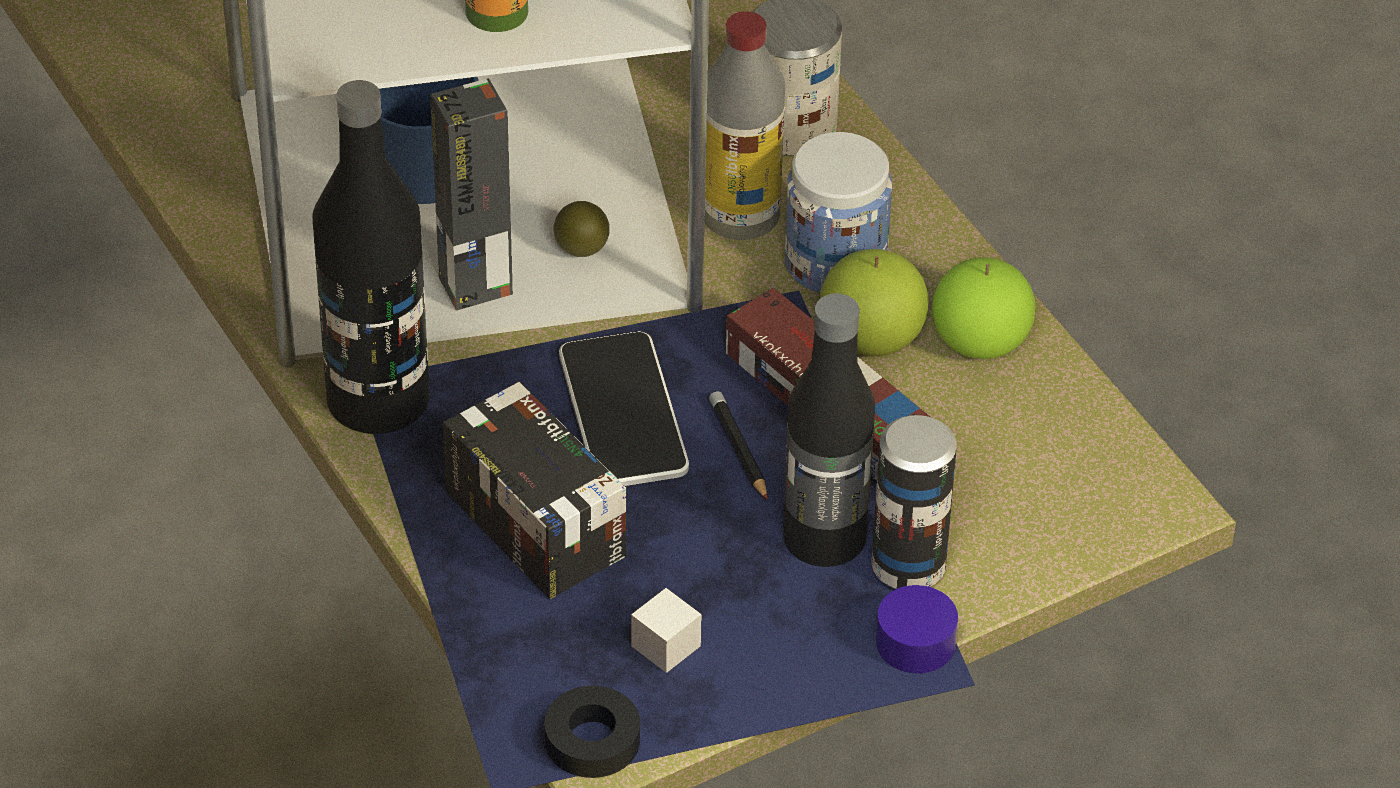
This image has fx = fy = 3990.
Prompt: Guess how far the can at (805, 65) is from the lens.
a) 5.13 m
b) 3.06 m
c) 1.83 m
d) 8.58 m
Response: b

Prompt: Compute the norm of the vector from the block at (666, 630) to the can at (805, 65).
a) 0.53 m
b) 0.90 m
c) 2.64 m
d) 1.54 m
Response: a

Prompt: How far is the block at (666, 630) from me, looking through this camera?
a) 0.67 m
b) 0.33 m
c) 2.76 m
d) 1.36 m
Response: c

